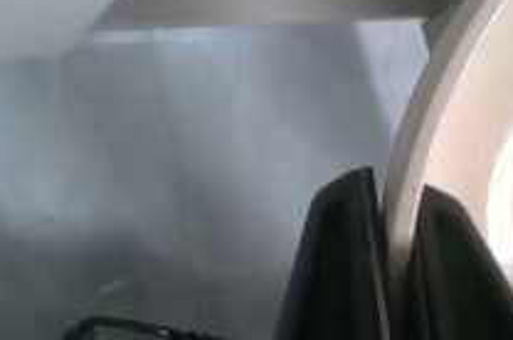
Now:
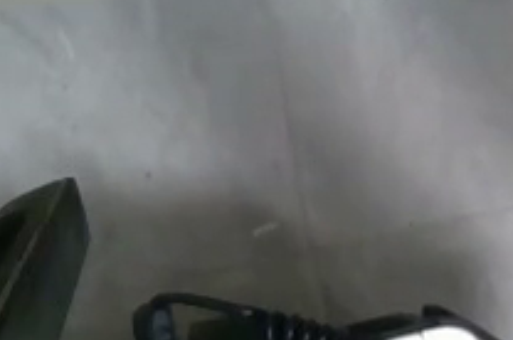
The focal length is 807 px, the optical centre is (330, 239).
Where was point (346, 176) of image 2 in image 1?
[225, 223]
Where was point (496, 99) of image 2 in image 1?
[352, 160]
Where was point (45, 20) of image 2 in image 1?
out of view
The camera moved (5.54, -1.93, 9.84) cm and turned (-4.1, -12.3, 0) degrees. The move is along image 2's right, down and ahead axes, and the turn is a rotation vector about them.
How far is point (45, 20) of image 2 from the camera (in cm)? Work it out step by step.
In image 1: out of view, so can't triangulate
Depth by eye: about 63.4 cm
